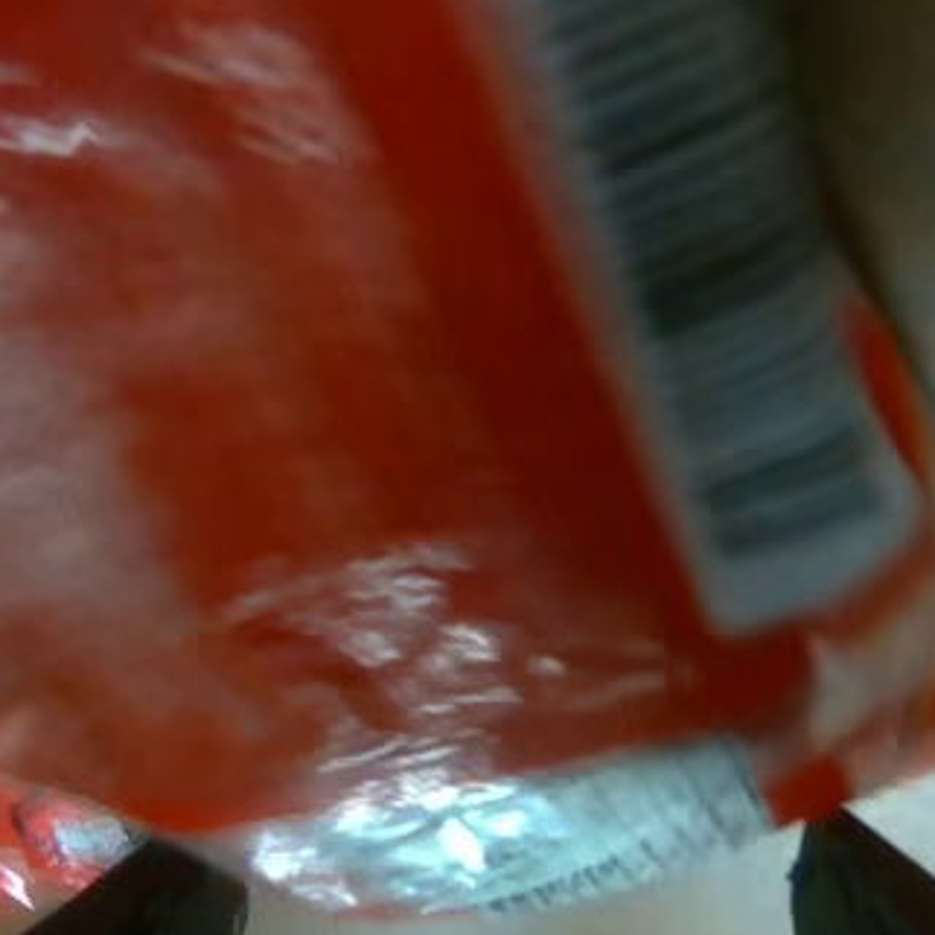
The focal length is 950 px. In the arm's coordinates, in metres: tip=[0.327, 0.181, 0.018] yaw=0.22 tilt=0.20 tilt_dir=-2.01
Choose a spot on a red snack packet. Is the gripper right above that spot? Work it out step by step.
Red snack packet: pixel (269, 458)
Spot straight below the gripper: (542, 671)
Error right in the image ≈ -0.023 m
Error up in the image ≈ 0.040 m
Image right, in the arm's axes = (cos(yaw), sin(yaw)) = (cos(0.22), sin(0.22)) = (0.976, 0.218)
Image up, in the arm's axes = (-sin(yaw), cos(yaw)) = (-0.218, 0.976)
Move = error right × image right + error up × image up = -0.023 × (0.976, 0.218) + 0.040 × (-0.218, 0.976) = (-0.031, 0.034) m
New position = tip + move = (0.327, 0.181) + (-0.031, 0.034) = (0.296, 0.215) m
Distance to move = √((-0.031)² + 0.034²) = 0.046 m
Lined up (within 0.02 m)? 0.046 ≥ 0.02, so no
